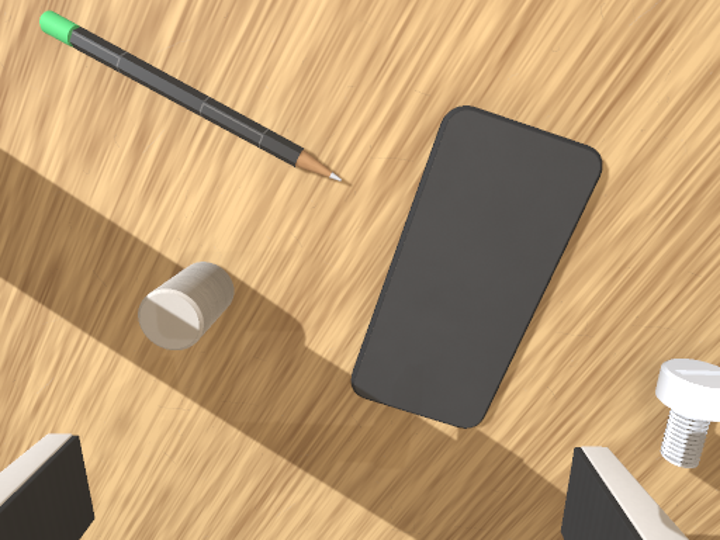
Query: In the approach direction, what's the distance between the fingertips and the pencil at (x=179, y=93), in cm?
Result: About 11.5 centimeters.
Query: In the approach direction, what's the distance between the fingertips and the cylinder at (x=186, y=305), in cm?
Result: 8.4 centimeters more.
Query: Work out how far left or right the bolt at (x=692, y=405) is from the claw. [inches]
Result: Just about 6.0 inches right.
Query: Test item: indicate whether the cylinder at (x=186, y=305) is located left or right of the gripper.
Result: Pretty sure it's left.
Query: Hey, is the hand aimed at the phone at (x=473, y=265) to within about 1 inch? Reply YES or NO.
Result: NO
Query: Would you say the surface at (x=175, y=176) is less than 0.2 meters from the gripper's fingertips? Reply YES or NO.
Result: YES
